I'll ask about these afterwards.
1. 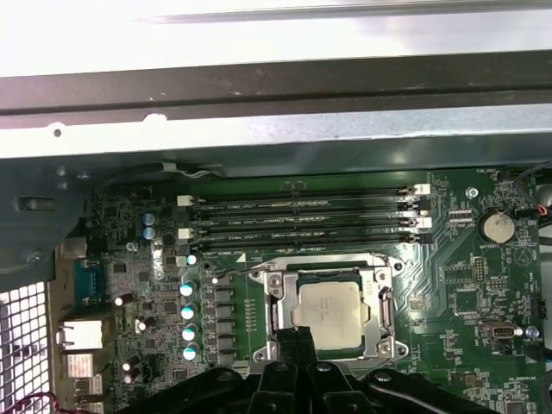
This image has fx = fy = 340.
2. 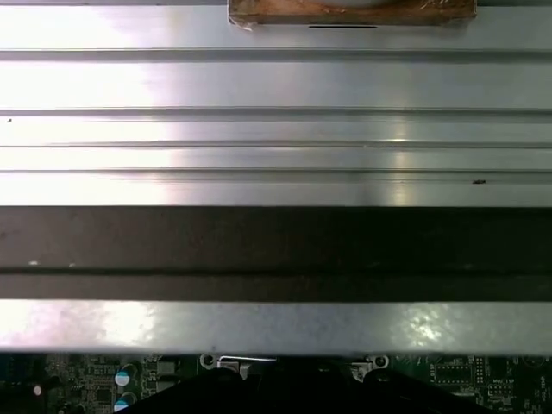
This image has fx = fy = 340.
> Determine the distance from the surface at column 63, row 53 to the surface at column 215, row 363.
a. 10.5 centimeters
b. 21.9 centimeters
b
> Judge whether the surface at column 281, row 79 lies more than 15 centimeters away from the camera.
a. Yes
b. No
a
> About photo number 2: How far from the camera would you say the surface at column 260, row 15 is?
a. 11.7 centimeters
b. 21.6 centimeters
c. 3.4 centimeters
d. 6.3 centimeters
b
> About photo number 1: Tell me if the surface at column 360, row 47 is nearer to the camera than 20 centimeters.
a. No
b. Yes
a
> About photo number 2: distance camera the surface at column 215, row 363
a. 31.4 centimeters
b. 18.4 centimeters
b
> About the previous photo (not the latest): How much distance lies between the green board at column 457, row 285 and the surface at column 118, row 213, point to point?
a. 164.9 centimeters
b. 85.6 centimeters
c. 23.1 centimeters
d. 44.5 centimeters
c
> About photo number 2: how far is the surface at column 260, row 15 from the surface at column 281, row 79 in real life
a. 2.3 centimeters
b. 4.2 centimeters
b
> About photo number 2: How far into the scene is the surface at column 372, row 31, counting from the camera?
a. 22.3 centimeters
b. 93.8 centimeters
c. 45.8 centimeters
a
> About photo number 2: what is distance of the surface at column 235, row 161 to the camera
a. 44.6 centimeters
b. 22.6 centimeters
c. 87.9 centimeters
b
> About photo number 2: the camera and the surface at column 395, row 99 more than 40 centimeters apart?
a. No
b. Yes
a
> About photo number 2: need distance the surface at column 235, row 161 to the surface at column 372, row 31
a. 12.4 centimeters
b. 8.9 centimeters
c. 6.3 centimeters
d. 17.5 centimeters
a
